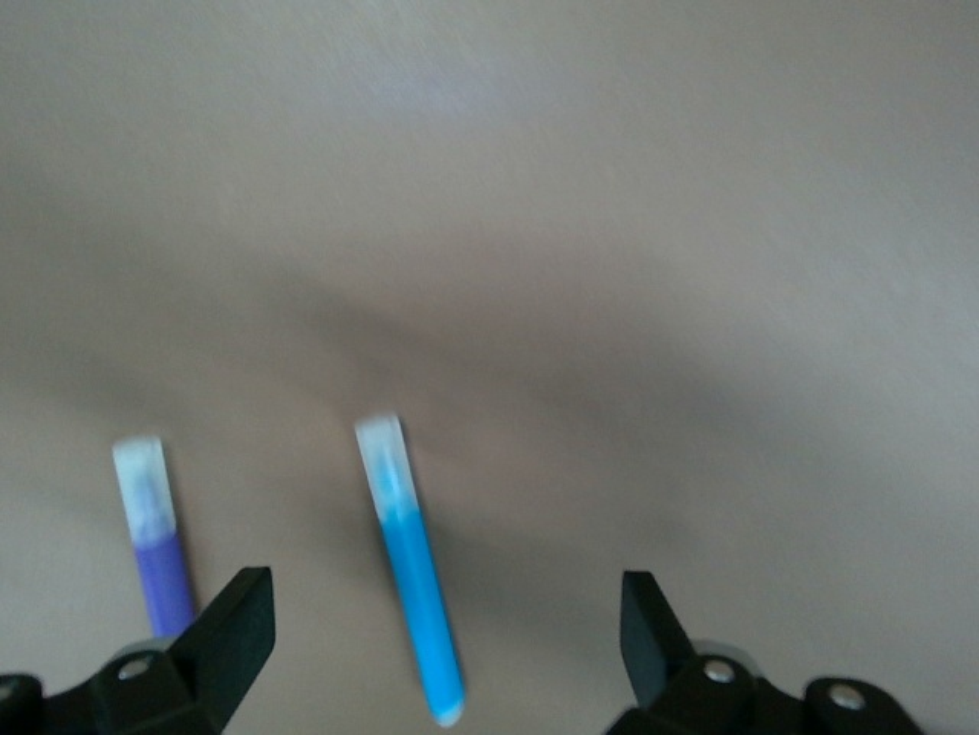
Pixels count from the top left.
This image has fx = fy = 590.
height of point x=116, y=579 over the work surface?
0 mm
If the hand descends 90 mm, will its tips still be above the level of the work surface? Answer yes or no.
no
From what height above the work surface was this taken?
192 mm
